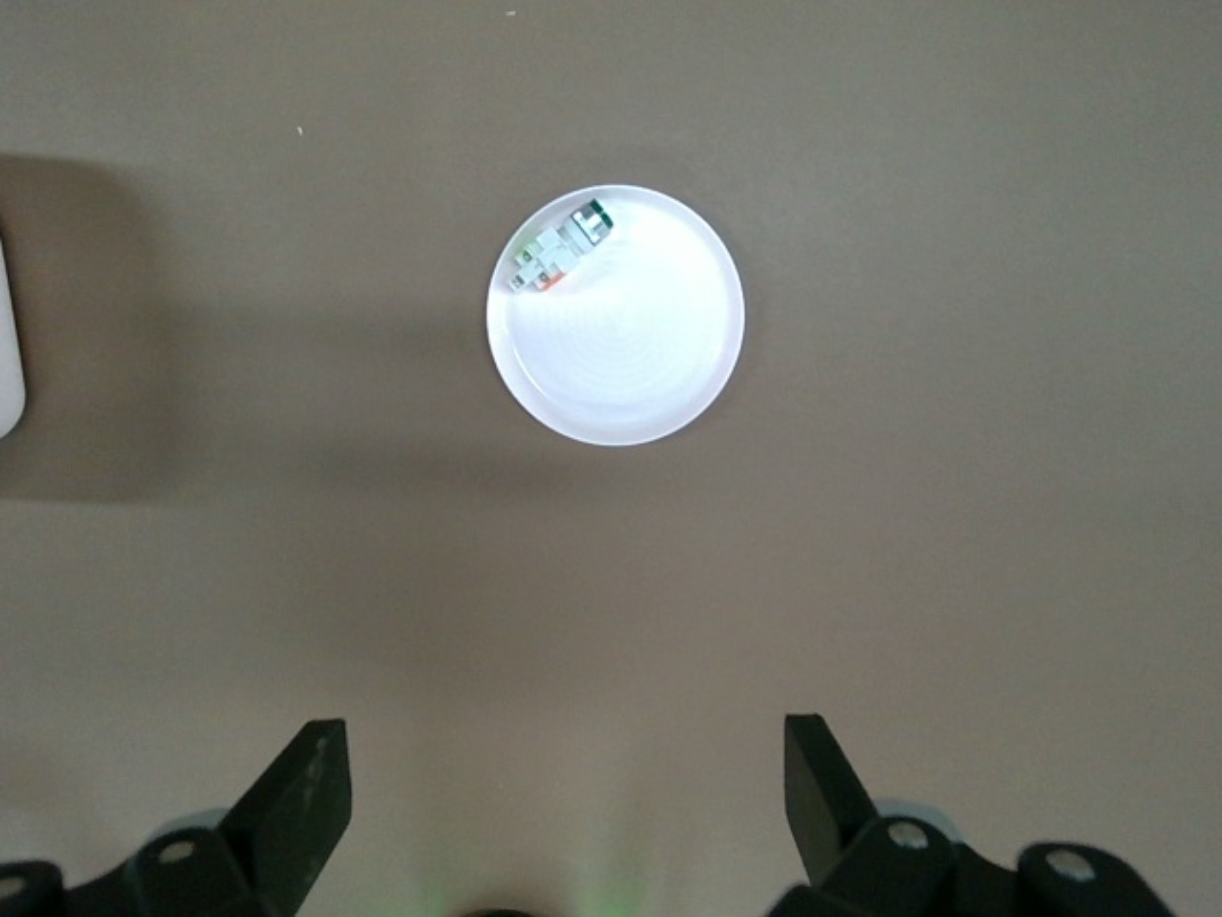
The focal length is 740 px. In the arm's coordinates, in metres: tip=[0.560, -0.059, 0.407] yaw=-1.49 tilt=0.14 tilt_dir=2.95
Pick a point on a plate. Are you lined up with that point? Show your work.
Plate: pixel (617, 354)
Spot straight below the gripper: (615, 405)
Error right in the image ≈ 0.002 m
Error up in the image ≈ 0.038 m
Image right, in the arm's axes = (cos(yaw), sin(yaw)) = (cos(-1.49), sin(-1.49)) = (0.081, -0.997)
Image up, in the arm's axes = (-sin(yaw), cos(yaw)) = (0.997, 0.081)
Move = error right × image right + error up × image up = 0.002 × (0.081, -0.997) + 0.038 × (0.997, 0.081) = (0.038, 0.001) m
Goal = tip + move = (0.560, -0.059) + (0.038, 0.001) = (0.598, -0.058) m
Distance to move = √(0.038² + 0.001²) = 0.038 m
Lined up (within 0.02 m)? 0.038 ≥ 0.02, so no
